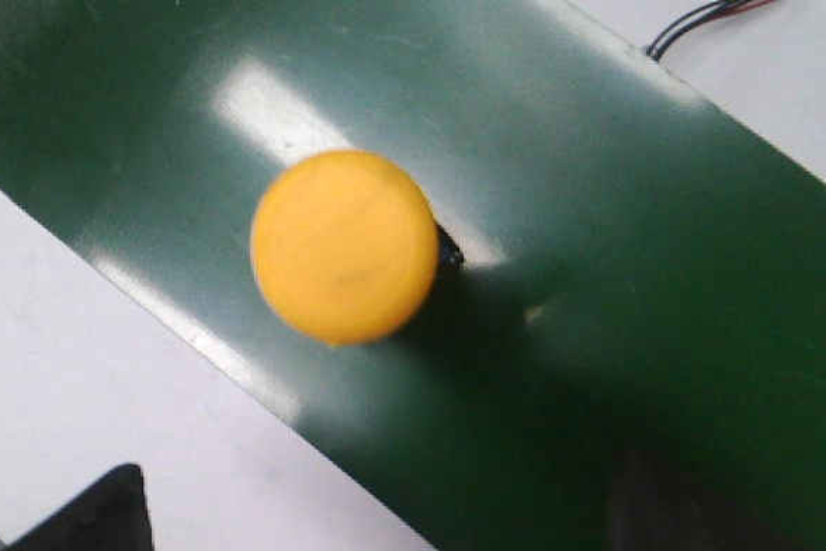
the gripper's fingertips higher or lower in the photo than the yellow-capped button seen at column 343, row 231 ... lower
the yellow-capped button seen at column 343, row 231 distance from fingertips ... 4.7 centimeters
